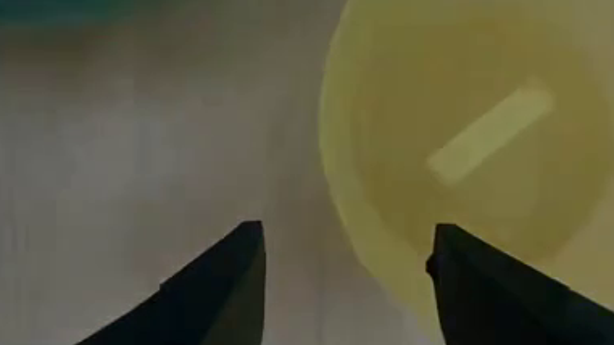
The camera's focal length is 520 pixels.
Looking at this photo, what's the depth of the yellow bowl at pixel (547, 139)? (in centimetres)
It's roughly 18.2 centimetres from the lens.
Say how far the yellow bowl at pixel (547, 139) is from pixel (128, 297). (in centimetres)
About 15.1 centimetres.
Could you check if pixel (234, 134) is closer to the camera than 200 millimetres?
Yes
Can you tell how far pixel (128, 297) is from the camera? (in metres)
0.169 metres or so.
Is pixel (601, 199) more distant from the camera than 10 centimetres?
Yes
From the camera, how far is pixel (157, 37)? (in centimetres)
Looks like 17.0 centimetres.
